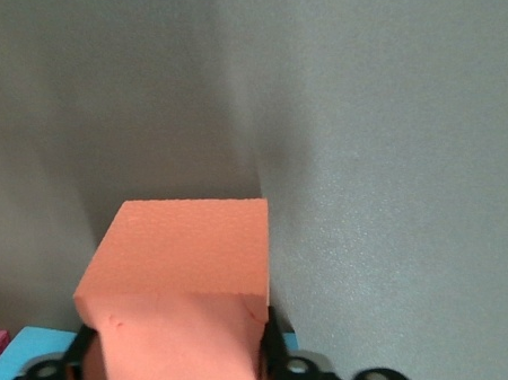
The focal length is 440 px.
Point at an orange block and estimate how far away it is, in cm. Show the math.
Position in the image: (171, 292)
Opposite edges: (81, 317), (266, 317)
Size in the image = 266 - 81 = 185 px
Physical size ≈ 5.4 cm
Depth = focal length · physical size / size in the image = 440 · 5.4 / 185 = 12.8 cm
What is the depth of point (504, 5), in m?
0.157
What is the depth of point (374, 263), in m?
0.186
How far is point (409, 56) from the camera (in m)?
0.164
